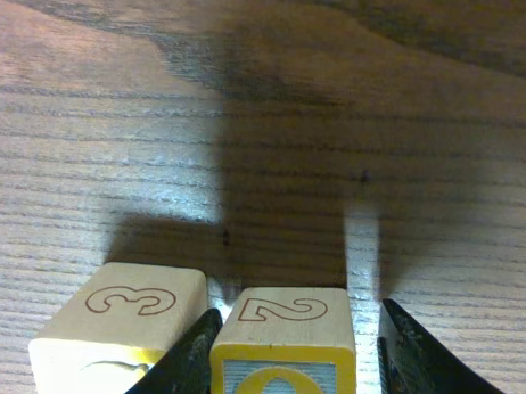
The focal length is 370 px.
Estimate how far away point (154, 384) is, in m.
0.062
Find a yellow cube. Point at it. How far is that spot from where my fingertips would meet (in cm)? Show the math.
Where the fingertips would meet: pixel (291, 338), depth ≈ 9.5 cm
Yellow cube: pixel (285, 352), depth ≈ 7.4 cm
Ahead = object depth - fingertip depth = 7.4 - 9.5 = -2.1 cm
Right of the fingertips ≈ -0.1 cm
Down from the fingertips ≈ -0.5 cm
Distance = sqrt(ahead^2 + right^2 + down^2) = sqrt((-2.1)^2 + (-0.1)^2 + (-0.5)^2) = 2.2 cm
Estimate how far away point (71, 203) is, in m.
0.096
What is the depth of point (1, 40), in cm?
8.2
